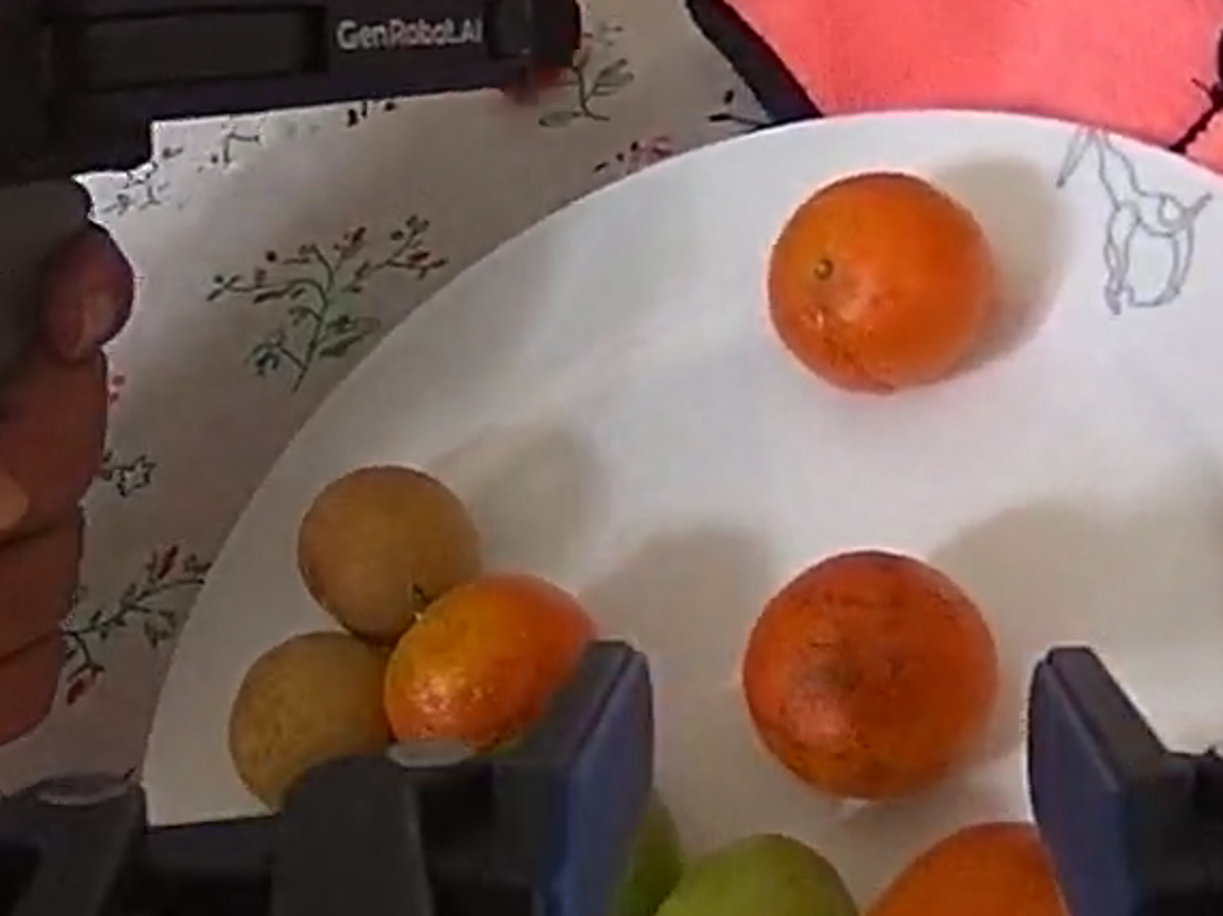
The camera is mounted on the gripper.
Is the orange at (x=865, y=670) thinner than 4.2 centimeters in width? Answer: yes
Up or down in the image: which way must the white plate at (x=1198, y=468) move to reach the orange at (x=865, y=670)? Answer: down
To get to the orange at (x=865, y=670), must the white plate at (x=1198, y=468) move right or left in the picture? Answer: left
